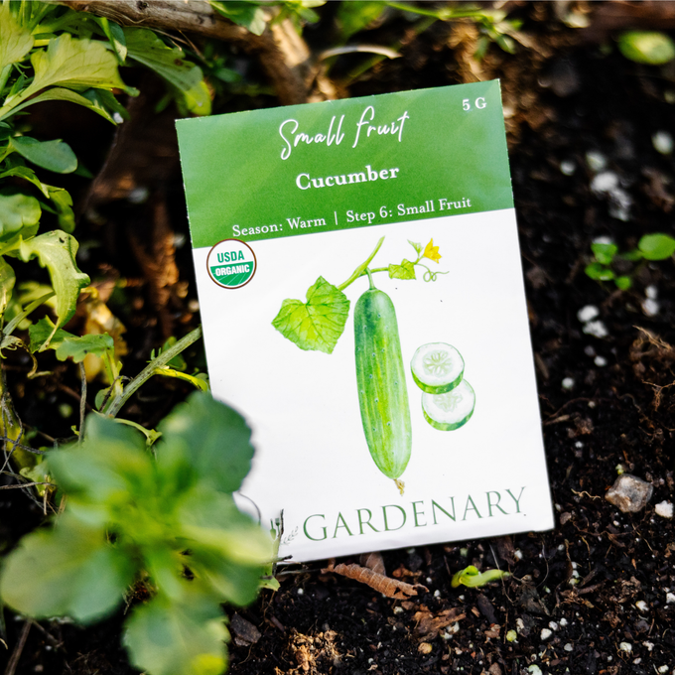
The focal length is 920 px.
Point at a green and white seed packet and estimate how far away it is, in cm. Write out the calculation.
Location: (371, 316)
Edges: (320, 105), (423, 542)
Span in pixels = sqrt((423 - 320)^2 + (542 - 105)^2) = 449 px
Physical span ≈ 11.2 cm
Depth = focal length * physical span / span in pixels = 920 * 11.2 / 449 = 22.9 cm
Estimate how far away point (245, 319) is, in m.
0.228
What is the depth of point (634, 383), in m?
0.247
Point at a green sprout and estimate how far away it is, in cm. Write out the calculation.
Location: (476, 577)
Edges: (452, 581), (508, 574)
Span in pixels = sqrt((508 - 452)^2 + (581 - 574)^2) = 56 px
Physical span ≈ 1.4 cm
Depth = focal length * physical span / span in pixels = 920 * 1.4 / 56 = 23.0 cm
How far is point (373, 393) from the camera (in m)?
0.229
